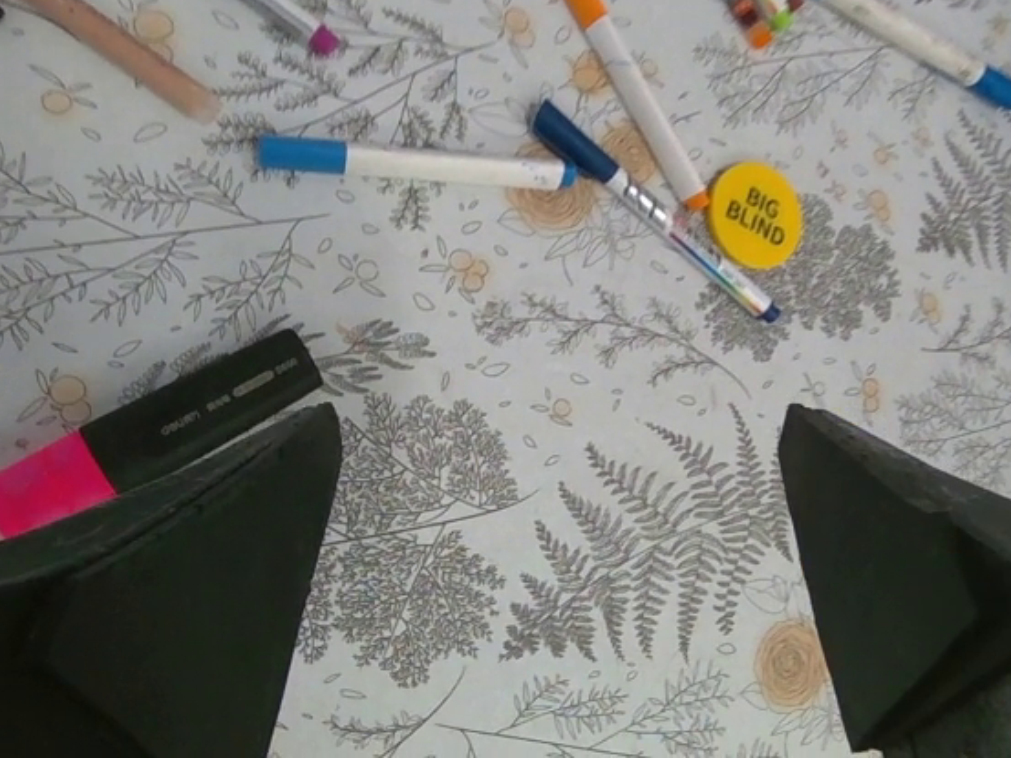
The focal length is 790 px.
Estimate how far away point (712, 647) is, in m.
0.337
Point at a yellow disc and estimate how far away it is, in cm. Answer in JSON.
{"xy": [757, 210], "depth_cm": 36.3}
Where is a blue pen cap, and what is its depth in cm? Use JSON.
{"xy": [564, 137], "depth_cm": 32.4}
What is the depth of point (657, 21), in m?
0.359
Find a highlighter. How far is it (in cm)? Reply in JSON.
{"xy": [198, 411], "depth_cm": 25.7}
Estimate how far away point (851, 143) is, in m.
0.396
